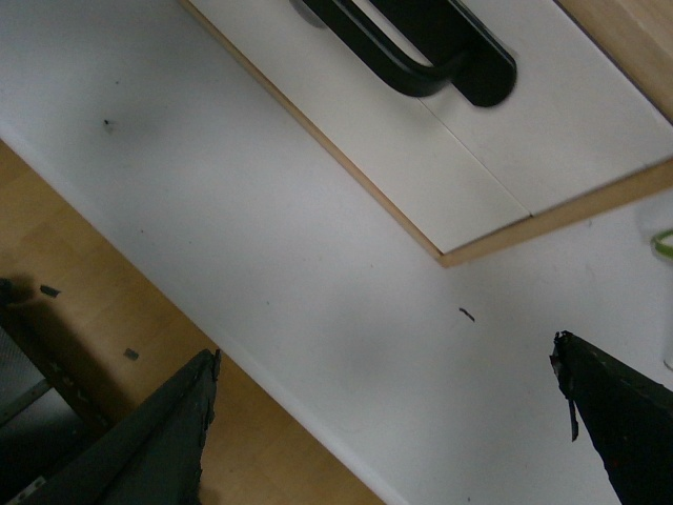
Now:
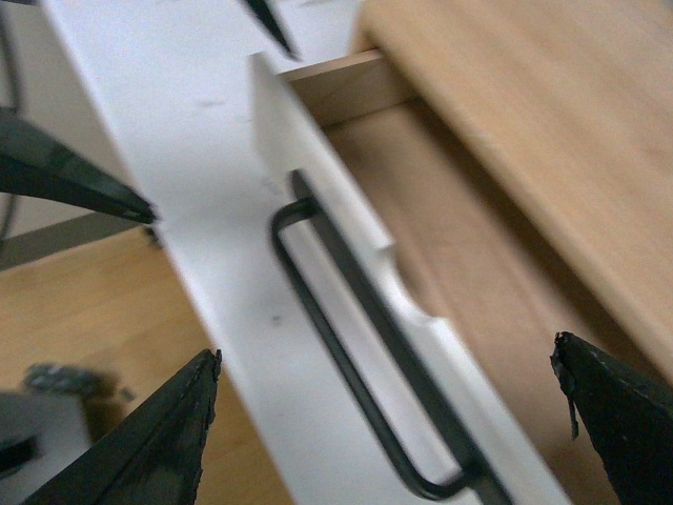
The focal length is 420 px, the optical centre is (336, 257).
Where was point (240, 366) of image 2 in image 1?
[80, 189]
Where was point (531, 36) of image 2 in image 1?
out of view
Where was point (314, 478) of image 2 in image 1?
[202, 287]
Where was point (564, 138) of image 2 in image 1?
out of view
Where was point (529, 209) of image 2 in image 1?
out of view
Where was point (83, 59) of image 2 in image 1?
out of view
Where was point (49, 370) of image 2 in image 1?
out of view
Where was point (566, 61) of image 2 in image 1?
out of view
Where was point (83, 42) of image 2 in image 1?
out of view
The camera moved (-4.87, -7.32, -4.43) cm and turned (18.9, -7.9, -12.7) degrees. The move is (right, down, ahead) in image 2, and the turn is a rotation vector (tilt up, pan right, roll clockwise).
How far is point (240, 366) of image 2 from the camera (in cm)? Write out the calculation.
Match in image 1: (80, 189)
Lens distortion: small
Corrected for the turn = (80, 189) rotated by (-18.9, 7.9, 12.7) degrees = (162, 283)
Disparity in y = 283 - 366 = -83 px
Pixels from centre = 283 - 257 = 26 px
Depth = (focal length * move down - pixels from centre * move ahead) / disparity = (420 * (-7.32) - 26 * (-4.43)) / (-83) = (-3074.4 - (-115.18)) / (-83) = -2959.22 / (-83) = 35.7 cm
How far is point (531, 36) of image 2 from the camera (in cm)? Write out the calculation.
Match in image 1: out of view, so can't triangulate
Depth by eye ~ 27.9 cm
